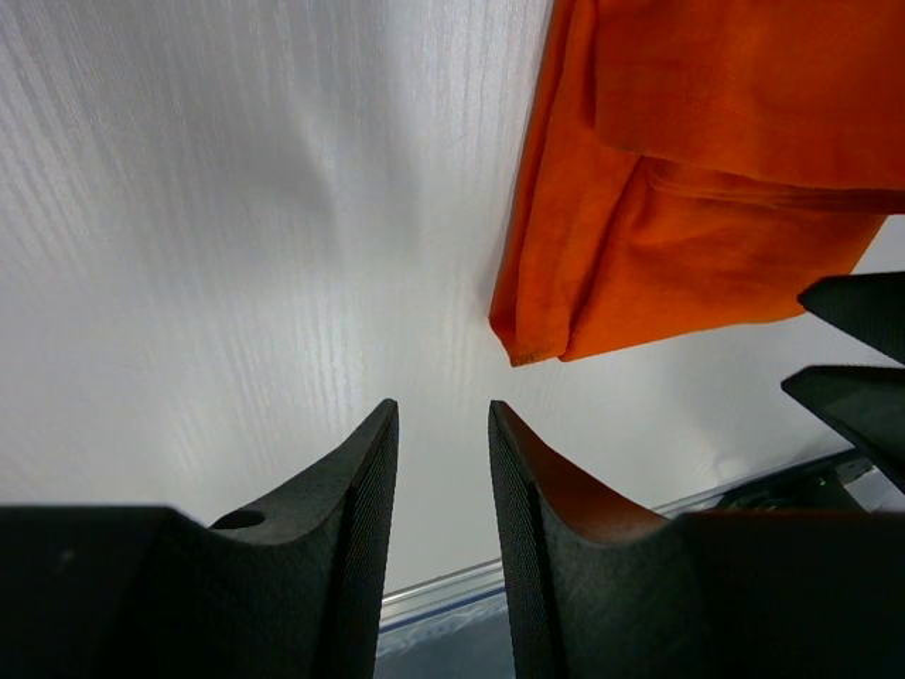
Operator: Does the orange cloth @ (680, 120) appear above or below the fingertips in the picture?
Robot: above
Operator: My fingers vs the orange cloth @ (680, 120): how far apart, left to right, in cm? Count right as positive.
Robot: 6.2
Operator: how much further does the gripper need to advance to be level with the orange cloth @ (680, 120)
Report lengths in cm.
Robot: 5.1
